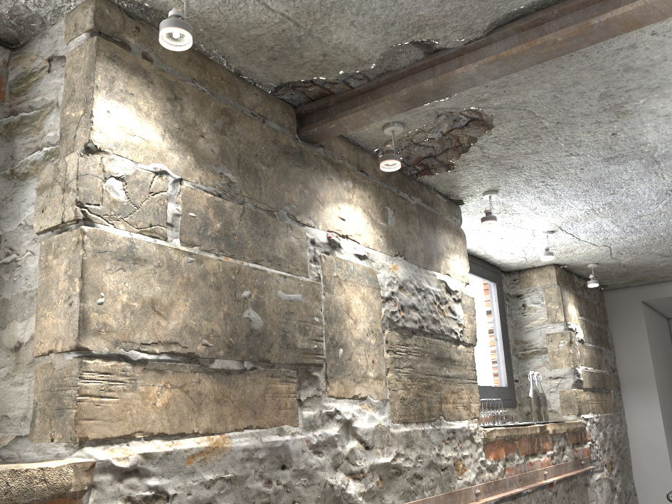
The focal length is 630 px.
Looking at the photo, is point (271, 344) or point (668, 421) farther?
point (668, 421)

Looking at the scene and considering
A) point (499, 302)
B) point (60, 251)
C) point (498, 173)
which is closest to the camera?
point (60, 251)

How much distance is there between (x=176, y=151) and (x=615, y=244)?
10.7 feet

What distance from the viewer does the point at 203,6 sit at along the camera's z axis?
1.59 metres

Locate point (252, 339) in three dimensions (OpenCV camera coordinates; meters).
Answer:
(-0.23, 0.24, 1.71)

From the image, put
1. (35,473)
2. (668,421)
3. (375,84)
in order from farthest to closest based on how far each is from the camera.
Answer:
(668,421) > (375,84) > (35,473)

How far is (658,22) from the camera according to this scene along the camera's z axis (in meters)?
1.74

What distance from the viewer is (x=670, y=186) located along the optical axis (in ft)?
9.91

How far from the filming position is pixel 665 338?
6.03 metres

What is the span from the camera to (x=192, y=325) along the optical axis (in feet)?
5.08

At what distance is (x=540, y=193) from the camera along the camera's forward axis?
304 centimetres

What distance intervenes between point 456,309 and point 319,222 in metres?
1.01

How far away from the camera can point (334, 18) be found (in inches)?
65.6

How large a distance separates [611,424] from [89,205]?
452cm

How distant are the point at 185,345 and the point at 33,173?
1.83 ft

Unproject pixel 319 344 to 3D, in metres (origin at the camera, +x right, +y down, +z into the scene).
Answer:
(-0.05, 0.29, 1.96)

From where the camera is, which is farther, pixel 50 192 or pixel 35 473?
pixel 50 192

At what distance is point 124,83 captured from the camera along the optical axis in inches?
60.1

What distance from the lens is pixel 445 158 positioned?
8.56 feet

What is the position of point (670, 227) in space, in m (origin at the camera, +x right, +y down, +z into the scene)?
(1.98, -0.14, 3.71)

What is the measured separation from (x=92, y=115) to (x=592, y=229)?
3.04 meters

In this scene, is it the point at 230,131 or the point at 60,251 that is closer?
the point at 60,251

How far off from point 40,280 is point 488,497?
6.78 feet
